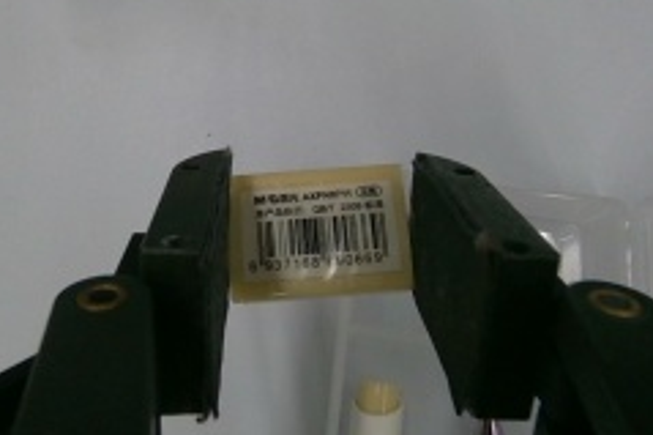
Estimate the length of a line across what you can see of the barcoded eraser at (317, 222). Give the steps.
Real size ≈ 2.0 cm
Edges: (315, 171), (322, 297)
Apparent size = sqrt((322 - 315)^2 + (297 - 171)^2) = 126 px
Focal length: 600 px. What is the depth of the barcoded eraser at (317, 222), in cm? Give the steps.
Depth = focal length * real size / apparent size = 600 * 2.0 / 126 = 9.5 cm
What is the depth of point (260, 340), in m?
0.164
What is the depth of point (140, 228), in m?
0.175
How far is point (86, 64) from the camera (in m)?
0.193
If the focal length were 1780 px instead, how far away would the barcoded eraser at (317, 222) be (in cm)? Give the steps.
Depth = focal length * real size / apparent size = 1780 * 2.0 / 126 = 28.3 cm
